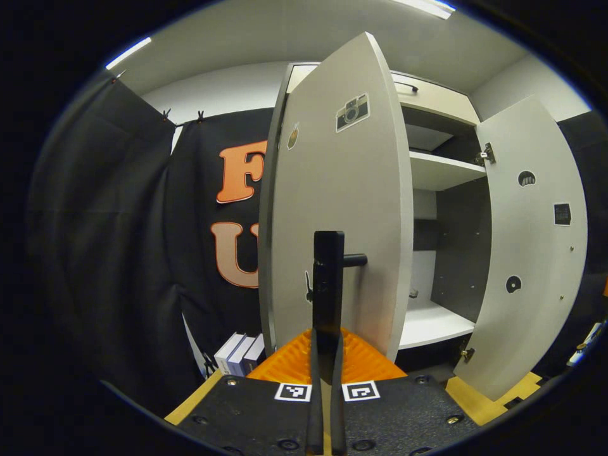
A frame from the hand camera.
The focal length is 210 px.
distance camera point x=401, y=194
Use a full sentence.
Point x=401, y=194 is at a depth of 109 mm.

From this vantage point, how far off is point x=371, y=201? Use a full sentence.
Relative to the camera, point x=371, y=201 sits at a depth of 132 mm.

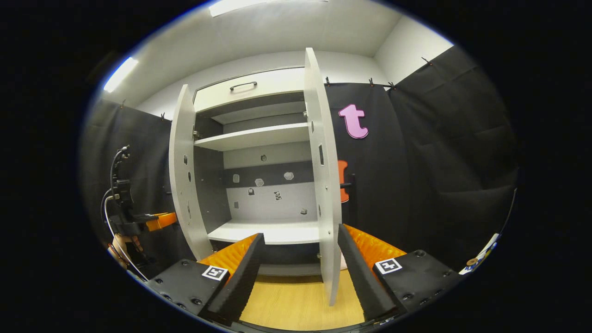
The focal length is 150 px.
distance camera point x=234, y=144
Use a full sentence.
Point x=234, y=144 is at a depth of 461 mm.

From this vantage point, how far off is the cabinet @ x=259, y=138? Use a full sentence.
Relative to the camera, the cabinet @ x=259, y=138 sits at a depth of 421 mm.

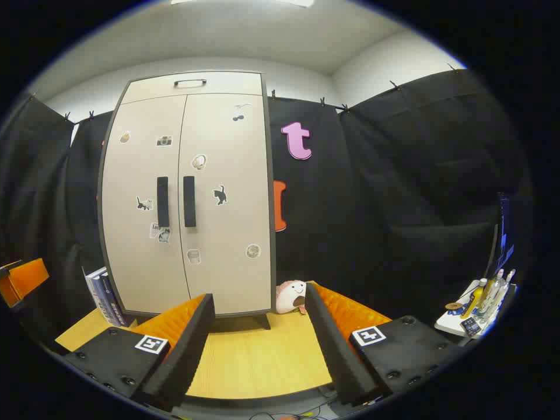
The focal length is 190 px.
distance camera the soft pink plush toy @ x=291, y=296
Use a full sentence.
The soft pink plush toy @ x=291, y=296 is at a depth of 761 mm.

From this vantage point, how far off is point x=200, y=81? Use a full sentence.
Relative to the camera, point x=200, y=81 sits at a depth of 478 mm.

